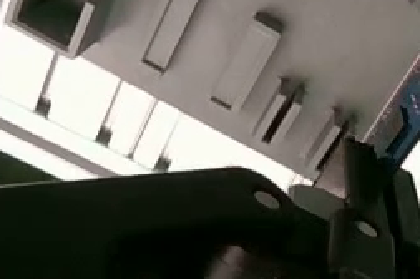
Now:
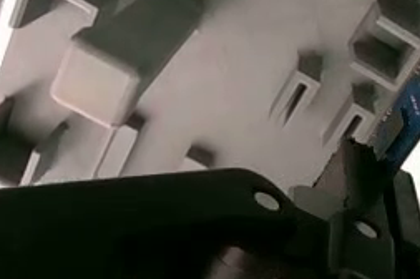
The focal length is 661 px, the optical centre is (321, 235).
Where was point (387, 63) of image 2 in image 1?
out of view
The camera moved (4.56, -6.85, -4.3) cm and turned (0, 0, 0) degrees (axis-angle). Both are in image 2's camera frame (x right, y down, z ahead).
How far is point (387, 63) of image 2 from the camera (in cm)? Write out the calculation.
Same point in image 1: out of view, so can't triangulate
Depth by eye ≈ 34.7 cm
